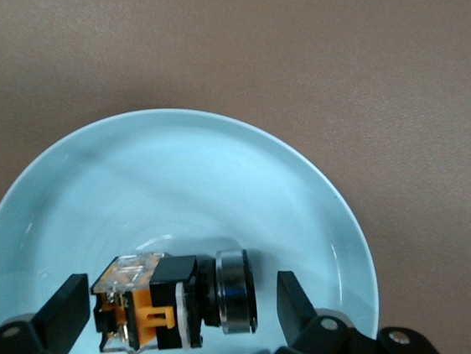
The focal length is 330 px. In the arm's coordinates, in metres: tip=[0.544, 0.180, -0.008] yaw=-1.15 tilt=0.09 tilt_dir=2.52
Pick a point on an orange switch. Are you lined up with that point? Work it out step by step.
Orange switch: at (173, 300)
Spot straight below the gripper: (185, 279)
Error right in the image ≈ 0.001 m
Error up in the image ≈ 0.009 m (as if seen from straight overhead; perspective puts the point's pixel below the landing spot)
Image right, in the arm's axes = (cos(yaw), sin(yaw)) = (cos(-1.15), sin(-1.15)) = (0.408, -0.913)
Image up, in the arm's axes = (-sin(yaw), cos(yaw)) = (0.913, 0.408)
Move = error right × image right + error up × image up = 0.001 × (0.408, -0.913) + 0.009 × (0.913, 0.408) = (0.009, 0.003) m
New position = tip + move = (0.544, 0.180) + (0.009, 0.003) = (0.553, 0.183) m
Length of the move = √(0.009² + 0.003²) = 0.009 m
Lined up (within 0.02 m)? 0.009 < 0.02, so yes
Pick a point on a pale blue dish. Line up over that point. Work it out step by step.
Pale blue dish: at (60, 202)
Spot straight below the gripper: (185, 279)
Error right in the image ≈ -0.062 m
Error up in the image ≈ 0.040 m
Image right, in the arm's axes = (cos(yaw), sin(yaw)) = (cos(-1.15), sin(-1.15)) = (0.408, -0.913)
Image up, in the arm's axes = (-sin(yaw), cos(yaw)) = (0.913, 0.408)
Move = error right × image right + error up × image up = -0.062 × (0.408, -0.913) + 0.040 × (0.913, 0.408) = (0.011, 0.073) m
New position = tip + move = (0.544, 0.180) + (0.011, 0.073) = (0.555, 0.253) m
Length of the move = √(0.011² + 0.073²) = 0.074 m
Lined up already (within 0.02 m)? 0.074 ≥ 0.02, so no
